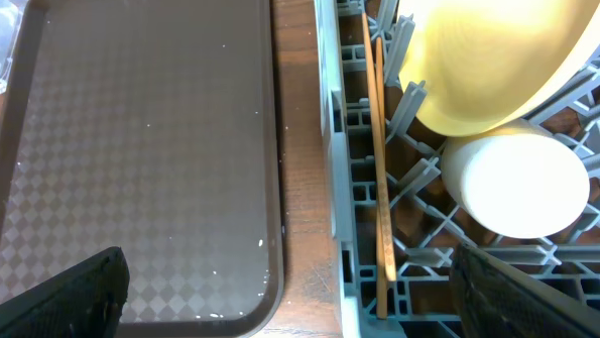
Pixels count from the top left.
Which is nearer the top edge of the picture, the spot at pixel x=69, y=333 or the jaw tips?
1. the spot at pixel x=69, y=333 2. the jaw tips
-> 2.
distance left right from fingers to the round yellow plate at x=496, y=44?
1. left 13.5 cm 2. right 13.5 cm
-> 2.
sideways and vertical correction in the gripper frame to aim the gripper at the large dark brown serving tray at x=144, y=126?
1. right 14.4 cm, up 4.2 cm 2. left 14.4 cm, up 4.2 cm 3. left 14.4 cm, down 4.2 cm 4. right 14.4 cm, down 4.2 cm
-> 3.
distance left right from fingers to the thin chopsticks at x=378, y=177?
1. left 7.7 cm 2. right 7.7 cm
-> 2.
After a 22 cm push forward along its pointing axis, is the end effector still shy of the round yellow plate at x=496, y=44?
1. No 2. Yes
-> 1.
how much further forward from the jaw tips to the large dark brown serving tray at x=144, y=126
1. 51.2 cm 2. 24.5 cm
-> 2.
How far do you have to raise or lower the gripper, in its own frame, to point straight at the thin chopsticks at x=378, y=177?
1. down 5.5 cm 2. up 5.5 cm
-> 1.
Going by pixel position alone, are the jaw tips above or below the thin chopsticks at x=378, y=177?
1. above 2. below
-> 2.
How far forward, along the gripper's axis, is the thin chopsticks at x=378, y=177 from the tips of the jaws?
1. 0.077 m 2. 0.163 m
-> 2.
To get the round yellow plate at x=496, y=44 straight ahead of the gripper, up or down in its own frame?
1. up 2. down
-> 1.
